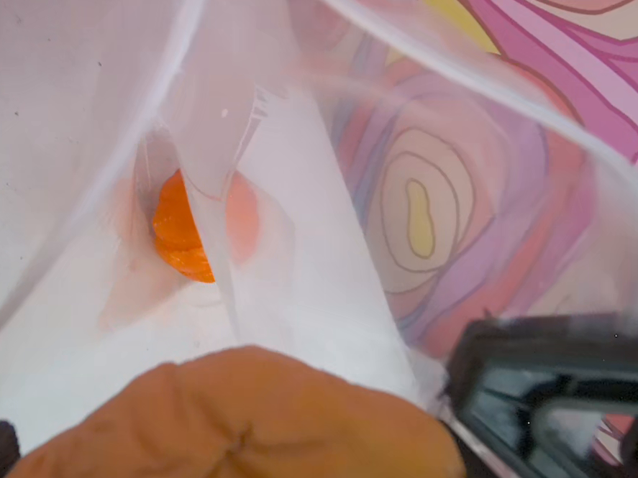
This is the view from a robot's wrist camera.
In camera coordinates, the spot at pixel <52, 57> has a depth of 11.1in.
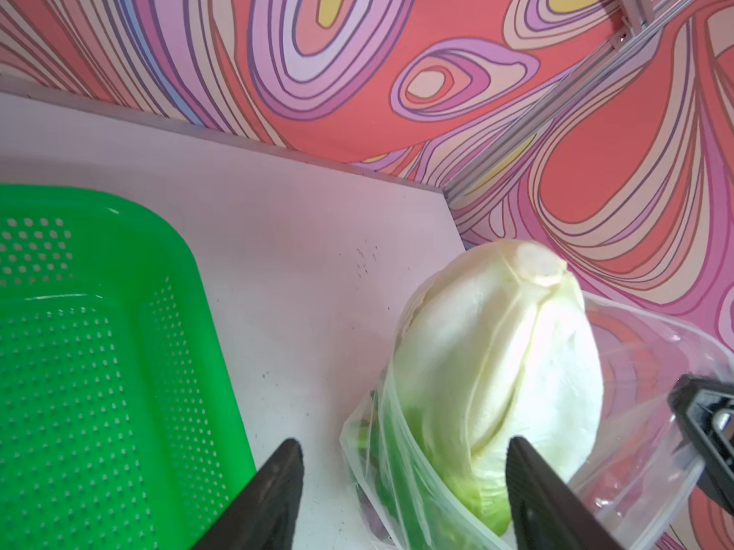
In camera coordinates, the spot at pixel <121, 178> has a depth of 15.2in.
